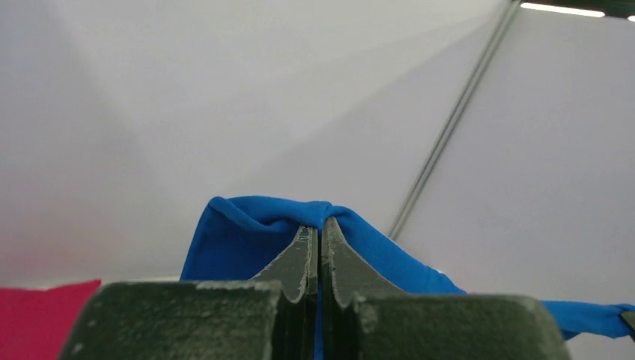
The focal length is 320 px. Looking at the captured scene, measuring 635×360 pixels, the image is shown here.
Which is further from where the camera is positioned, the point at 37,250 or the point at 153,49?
the point at 37,250

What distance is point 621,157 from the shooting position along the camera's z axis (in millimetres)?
687

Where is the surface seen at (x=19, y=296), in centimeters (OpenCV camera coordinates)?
(-62.7, 23.4, 65.9)

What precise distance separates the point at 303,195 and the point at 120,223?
1.509 feet

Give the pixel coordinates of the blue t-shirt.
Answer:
(248,233)

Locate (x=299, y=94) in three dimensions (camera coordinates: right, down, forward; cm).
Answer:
(-5.6, -21.0, 77.0)

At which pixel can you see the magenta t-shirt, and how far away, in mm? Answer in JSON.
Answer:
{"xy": [46, 319], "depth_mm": 637}

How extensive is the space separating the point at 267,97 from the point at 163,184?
0.310 meters

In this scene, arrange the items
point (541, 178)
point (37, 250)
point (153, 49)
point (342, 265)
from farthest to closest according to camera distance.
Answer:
point (541, 178)
point (37, 250)
point (153, 49)
point (342, 265)

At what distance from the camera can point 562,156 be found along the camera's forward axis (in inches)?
30.58

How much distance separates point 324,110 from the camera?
2.702ft

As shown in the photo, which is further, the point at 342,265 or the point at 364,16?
the point at 364,16

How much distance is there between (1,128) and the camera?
55.6 cm

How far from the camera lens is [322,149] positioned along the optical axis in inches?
34.77

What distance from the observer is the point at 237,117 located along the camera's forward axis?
730 mm

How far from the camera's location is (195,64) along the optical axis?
0.637 meters

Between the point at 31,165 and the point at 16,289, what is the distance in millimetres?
283

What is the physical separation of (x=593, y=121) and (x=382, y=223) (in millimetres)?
664

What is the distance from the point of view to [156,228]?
78.6 centimetres
